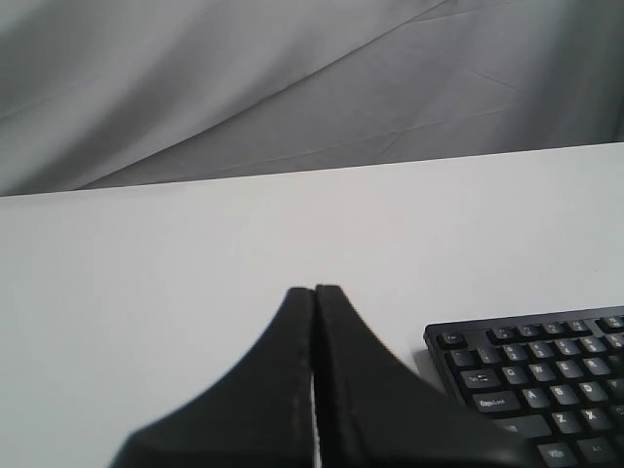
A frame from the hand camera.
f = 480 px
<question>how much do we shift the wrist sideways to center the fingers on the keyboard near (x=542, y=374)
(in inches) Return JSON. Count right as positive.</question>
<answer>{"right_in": 5.9}</answer>
